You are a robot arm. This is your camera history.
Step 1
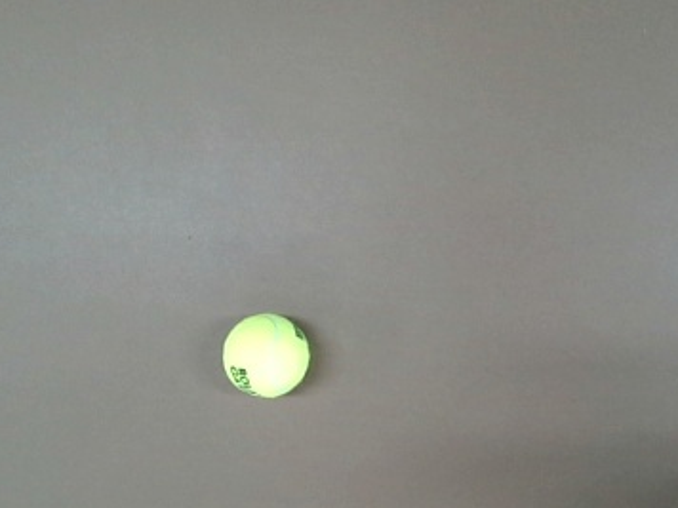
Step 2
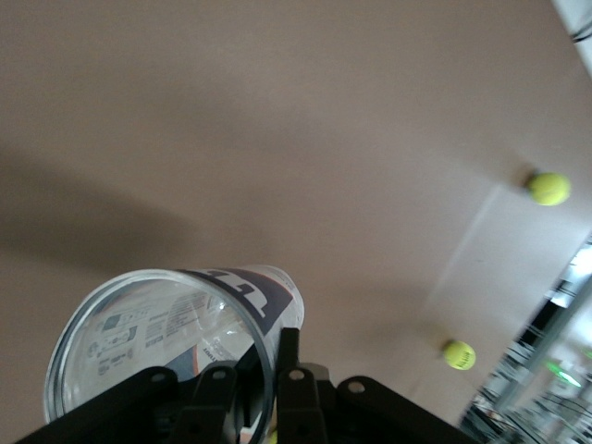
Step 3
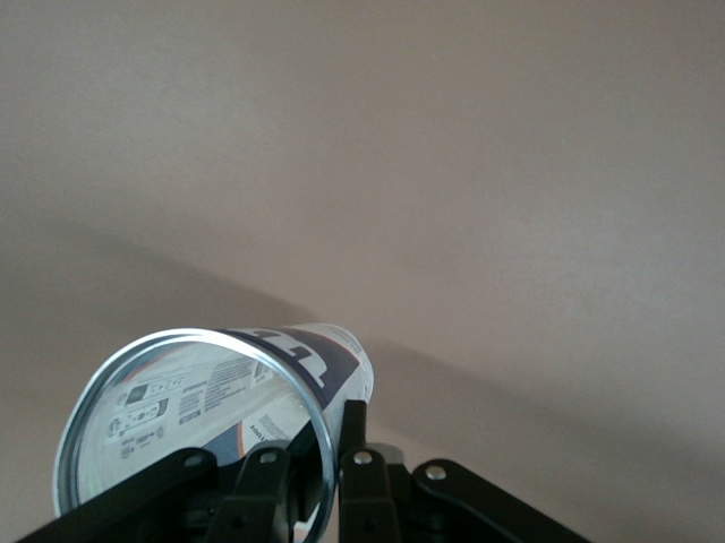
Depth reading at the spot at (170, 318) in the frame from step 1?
63.9cm
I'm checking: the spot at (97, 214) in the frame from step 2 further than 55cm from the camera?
nope
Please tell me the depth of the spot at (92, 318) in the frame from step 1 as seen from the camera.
64.5cm
